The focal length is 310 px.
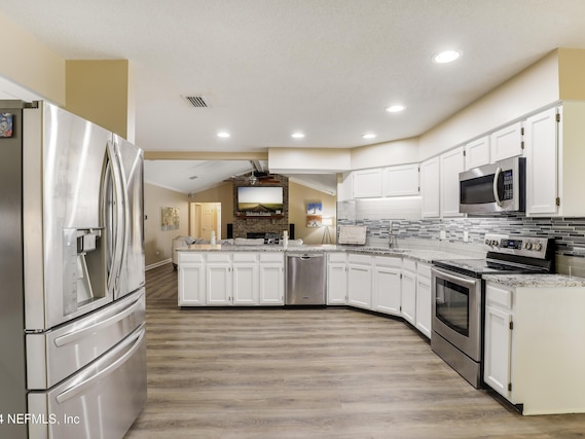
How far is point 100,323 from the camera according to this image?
1540mm

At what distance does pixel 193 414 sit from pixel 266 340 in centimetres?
130

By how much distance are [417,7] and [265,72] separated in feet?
3.81

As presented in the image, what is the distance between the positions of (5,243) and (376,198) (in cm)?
423

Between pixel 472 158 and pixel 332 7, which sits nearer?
pixel 332 7

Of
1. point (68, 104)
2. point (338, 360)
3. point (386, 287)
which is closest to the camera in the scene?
point (68, 104)

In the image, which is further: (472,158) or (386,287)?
(386,287)

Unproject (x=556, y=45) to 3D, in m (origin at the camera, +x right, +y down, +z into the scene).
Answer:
(1.73, -1.13, 2.02)

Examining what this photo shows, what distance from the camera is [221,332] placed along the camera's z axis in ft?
11.7

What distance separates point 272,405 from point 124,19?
2.58 meters

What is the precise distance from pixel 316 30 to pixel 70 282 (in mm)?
1866

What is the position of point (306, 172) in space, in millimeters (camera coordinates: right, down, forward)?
(242, -783, 5162)

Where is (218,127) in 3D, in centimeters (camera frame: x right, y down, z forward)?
(-91, -113, 385)

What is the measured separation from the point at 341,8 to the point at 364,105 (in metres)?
1.48

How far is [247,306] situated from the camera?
14.9 ft

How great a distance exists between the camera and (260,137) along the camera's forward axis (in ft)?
14.0

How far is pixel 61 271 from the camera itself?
51.9 inches

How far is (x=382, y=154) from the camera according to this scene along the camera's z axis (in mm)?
4493

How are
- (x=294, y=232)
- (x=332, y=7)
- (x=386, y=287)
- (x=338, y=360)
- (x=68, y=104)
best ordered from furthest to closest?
(x=294, y=232)
(x=386, y=287)
(x=338, y=360)
(x=68, y=104)
(x=332, y=7)

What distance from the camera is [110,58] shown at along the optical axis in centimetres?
222

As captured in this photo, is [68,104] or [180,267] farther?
[180,267]

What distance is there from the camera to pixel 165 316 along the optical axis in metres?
4.18

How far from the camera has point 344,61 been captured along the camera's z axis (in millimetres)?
2239
